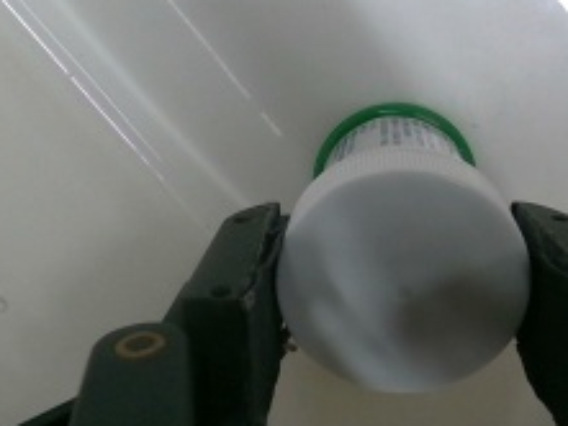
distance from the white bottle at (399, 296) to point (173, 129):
84 mm.
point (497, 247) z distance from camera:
72 mm.
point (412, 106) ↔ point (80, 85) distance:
79 mm.
